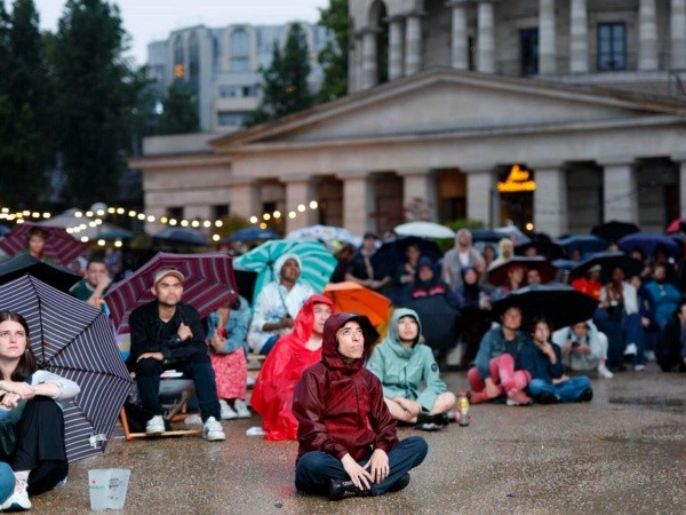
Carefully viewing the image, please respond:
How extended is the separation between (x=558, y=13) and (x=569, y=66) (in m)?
3.12

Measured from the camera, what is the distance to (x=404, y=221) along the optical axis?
1914 inches

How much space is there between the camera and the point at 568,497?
9474mm

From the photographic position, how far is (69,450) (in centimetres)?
989

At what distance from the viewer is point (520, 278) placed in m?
20.7

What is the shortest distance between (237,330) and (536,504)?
24.8ft

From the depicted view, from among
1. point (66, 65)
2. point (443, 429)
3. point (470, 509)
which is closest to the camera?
point (470, 509)

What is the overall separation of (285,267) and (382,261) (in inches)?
260

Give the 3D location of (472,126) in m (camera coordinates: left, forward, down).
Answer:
(-4.50, 47.29, -4.54)

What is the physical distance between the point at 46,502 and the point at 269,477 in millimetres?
1817

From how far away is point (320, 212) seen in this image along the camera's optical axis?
52.9 m

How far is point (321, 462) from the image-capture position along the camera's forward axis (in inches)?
374

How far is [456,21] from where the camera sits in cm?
5991

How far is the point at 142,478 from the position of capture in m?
10.8

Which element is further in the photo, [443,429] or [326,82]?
[326,82]

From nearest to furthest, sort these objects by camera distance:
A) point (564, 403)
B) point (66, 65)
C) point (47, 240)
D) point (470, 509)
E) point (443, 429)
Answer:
point (470, 509)
point (443, 429)
point (564, 403)
point (47, 240)
point (66, 65)

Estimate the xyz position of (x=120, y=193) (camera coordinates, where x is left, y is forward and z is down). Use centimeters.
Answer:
(1155, 7143, -330)

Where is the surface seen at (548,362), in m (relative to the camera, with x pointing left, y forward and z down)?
(-2.48, 16.45, 1.26)

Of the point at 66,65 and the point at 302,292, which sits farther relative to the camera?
the point at 66,65

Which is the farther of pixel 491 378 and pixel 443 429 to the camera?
pixel 491 378

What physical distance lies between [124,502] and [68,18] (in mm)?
63350

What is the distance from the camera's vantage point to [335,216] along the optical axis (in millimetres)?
53094

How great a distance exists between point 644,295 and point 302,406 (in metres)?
13.7
